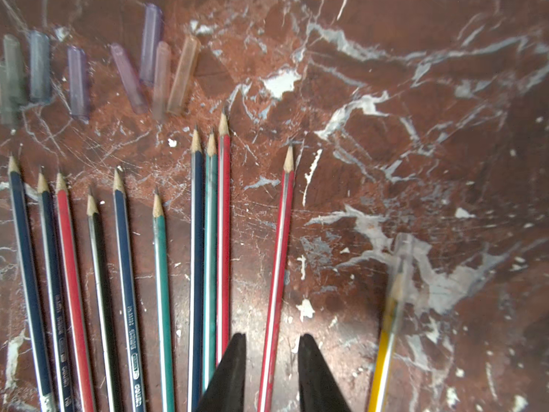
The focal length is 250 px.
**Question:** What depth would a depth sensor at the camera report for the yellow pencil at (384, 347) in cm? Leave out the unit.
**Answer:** 13.6

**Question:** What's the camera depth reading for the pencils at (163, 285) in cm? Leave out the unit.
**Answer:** 15.7

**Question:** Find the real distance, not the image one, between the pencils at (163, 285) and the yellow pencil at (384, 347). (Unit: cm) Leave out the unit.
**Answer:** 13.3

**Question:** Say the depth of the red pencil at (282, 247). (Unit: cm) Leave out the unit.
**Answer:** 14.3

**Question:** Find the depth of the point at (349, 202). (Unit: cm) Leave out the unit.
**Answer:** 14.1

